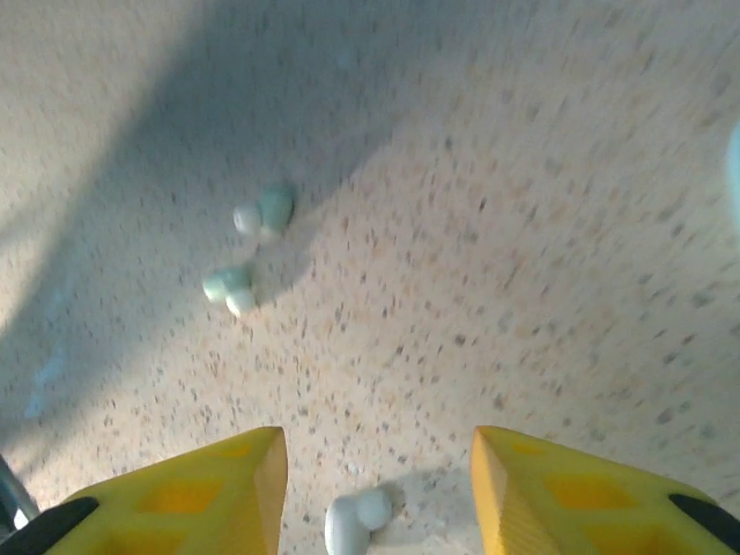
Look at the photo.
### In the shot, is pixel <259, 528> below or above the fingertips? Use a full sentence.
Pixel <259, 528> appears below the fingertips in the shot.

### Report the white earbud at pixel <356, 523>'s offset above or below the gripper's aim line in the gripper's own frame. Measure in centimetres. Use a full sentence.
Aligning the fingers with the white earbud at pixel <356, 523>, as seen in the wrist camera, takes a vertical move of 7.7 centimeters down.

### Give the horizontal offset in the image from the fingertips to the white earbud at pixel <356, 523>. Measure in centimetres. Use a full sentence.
Centering the tool tip on the white earbud at pixel <356, 523> calls for a sideways translation of 0.7 centimeters to the left.

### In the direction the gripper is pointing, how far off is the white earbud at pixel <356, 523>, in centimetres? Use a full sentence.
In the gripper's forward direction, the gap from the tips to the white earbud at pixel <356, 523> measures 3.8 centimeters.

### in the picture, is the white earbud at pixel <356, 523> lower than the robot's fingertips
Yes.

